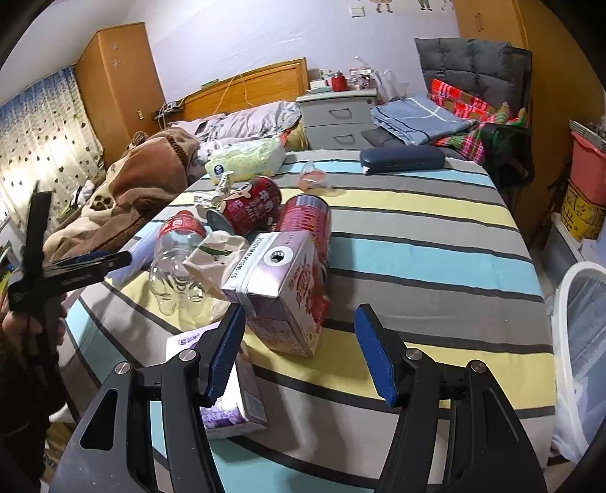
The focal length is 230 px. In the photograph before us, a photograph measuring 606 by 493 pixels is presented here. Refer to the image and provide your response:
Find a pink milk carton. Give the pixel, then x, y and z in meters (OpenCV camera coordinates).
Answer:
(283, 292), at (-0.006, 0.019, 0.108)

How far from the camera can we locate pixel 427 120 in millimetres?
575

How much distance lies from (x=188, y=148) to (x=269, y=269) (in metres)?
0.763

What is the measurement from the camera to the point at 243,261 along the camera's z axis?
12.7 cm

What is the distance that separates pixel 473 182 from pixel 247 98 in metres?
1.578

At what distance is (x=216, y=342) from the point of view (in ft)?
0.271

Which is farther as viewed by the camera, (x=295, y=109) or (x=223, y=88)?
(x=223, y=88)

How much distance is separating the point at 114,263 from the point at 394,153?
0.409m

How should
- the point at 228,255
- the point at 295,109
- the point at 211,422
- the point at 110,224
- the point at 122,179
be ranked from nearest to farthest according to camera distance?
the point at 211,422
the point at 228,255
the point at 110,224
the point at 122,179
the point at 295,109

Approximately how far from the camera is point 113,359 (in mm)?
161

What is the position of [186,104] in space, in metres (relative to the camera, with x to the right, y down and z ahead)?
(-0.936, -1.236, 1.525)

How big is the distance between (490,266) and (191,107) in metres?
2.109

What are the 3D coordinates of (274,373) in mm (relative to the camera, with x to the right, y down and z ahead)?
(-16, 82, 141)

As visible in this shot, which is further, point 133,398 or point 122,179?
point 122,179

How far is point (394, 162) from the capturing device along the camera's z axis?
0.314 m

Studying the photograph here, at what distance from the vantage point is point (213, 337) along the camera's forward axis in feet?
0.280

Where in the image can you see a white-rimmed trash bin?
[580,334]

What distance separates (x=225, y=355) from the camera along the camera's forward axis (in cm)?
8.2

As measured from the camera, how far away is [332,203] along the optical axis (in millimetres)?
285
